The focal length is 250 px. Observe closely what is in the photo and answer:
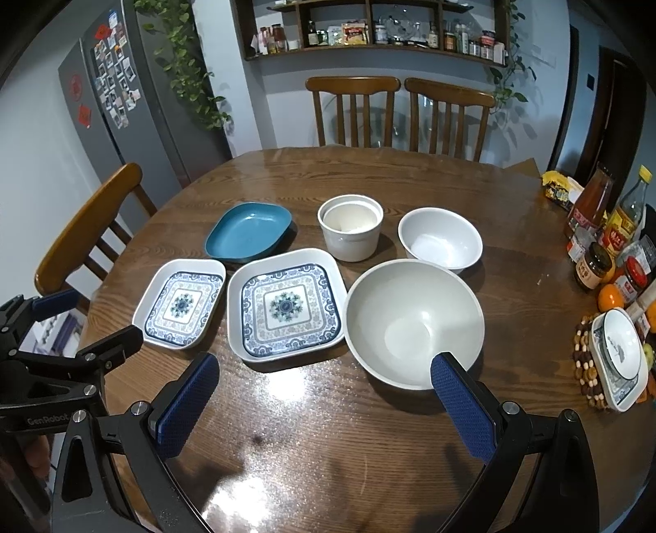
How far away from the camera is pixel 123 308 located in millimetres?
337

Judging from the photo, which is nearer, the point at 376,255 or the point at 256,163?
the point at 376,255

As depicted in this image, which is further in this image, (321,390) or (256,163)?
(256,163)

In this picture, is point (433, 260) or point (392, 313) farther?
point (433, 260)

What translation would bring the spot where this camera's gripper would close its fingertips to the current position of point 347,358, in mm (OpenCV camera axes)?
(22, 48, 134)

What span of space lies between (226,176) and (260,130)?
905 millimetres

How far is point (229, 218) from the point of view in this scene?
1.346 ft

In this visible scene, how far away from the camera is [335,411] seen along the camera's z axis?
0.228 metres

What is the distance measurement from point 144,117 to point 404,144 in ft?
4.371

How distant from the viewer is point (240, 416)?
23.0cm

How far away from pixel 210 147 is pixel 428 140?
1200mm

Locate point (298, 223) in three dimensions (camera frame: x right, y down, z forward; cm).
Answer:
(-4.5, -9.5, 41.1)

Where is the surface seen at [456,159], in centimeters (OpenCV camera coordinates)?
(33.2, -30.7, 52.6)

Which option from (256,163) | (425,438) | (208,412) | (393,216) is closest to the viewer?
(425,438)

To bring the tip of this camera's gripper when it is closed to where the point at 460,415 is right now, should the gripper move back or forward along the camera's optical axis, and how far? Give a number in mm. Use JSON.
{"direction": "back", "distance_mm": 53}

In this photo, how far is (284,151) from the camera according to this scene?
2.020 ft

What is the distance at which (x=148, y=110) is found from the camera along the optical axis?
28.67 inches

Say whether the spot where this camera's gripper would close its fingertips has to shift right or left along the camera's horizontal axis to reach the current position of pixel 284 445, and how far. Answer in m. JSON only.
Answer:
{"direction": "left", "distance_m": 0.042}

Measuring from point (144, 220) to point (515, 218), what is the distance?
1.845 m

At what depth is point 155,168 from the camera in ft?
3.285

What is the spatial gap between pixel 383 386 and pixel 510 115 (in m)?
1.497

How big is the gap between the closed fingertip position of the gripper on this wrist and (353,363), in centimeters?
14.2

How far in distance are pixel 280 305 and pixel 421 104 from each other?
1.207 meters

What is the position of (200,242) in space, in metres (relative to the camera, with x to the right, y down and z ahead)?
(-0.225, -0.068, 0.412)

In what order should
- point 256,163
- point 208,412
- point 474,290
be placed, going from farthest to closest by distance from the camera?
point 256,163 → point 474,290 → point 208,412

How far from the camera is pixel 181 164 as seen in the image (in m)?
1.047

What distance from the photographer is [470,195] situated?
425 millimetres
